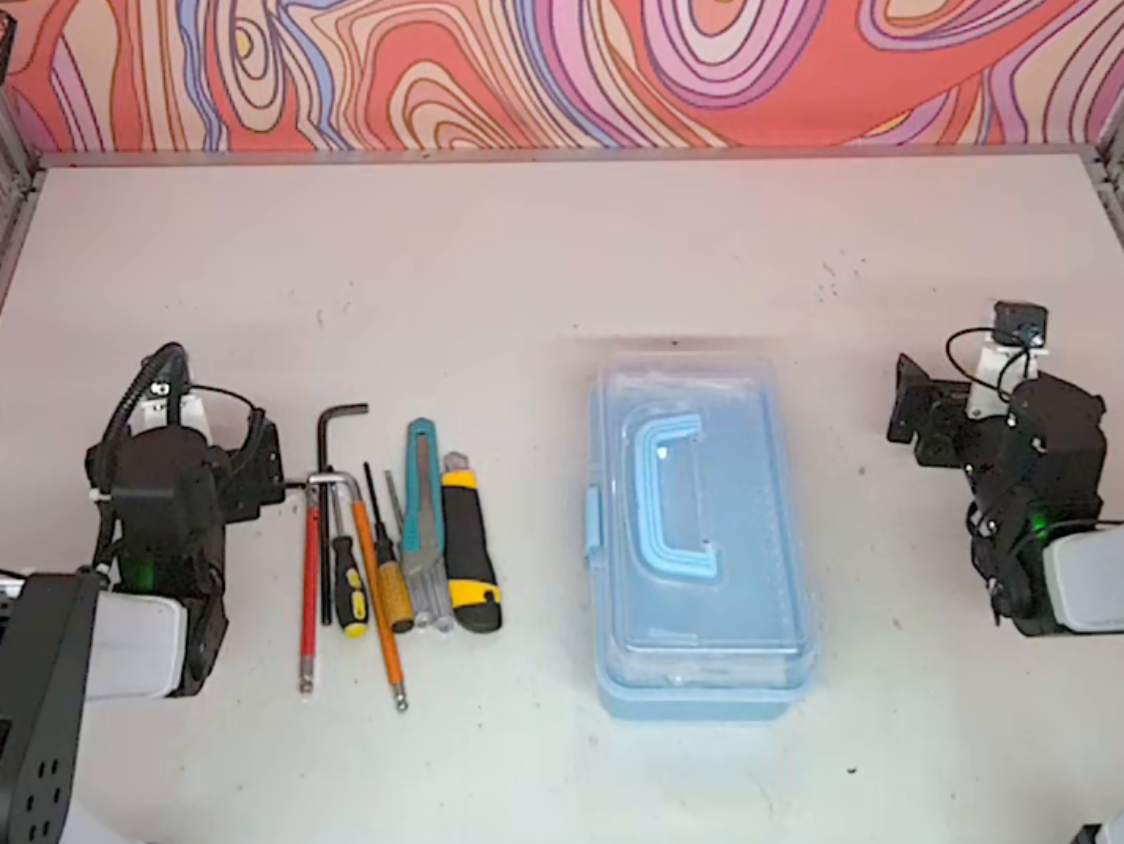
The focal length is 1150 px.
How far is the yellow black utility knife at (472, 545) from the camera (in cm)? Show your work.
Physical size ≈ 14.9 cm
Edges: (472, 457), (472, 633)
Apparent size = 633 − 457 = 176 px
Distance from the camera = focal length × physical size / apparent size = 1150 × 14.9 / 176 = 97.4 cm
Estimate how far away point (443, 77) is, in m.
1.211
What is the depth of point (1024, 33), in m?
1.180
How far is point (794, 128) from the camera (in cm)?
127.4
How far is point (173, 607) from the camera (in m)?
0.679
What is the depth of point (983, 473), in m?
0.852
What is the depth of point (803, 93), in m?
1.237
